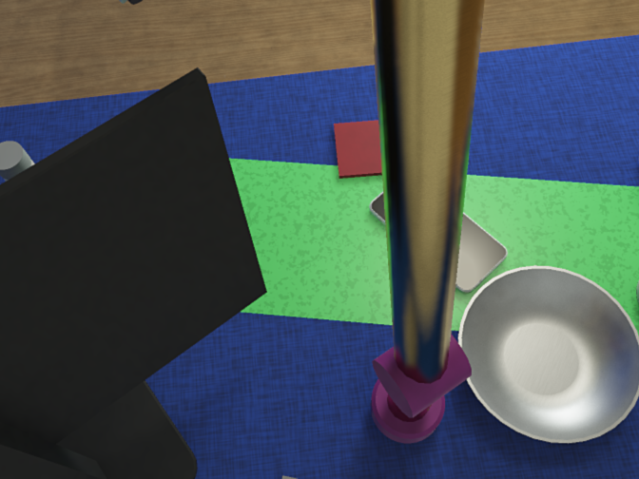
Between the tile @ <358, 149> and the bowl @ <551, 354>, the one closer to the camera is the bowl.
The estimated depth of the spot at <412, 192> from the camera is 32.2 centimeters.
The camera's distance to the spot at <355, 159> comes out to 82.9 centimeters.
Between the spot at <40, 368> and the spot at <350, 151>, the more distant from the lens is the spot at <350, 151>.
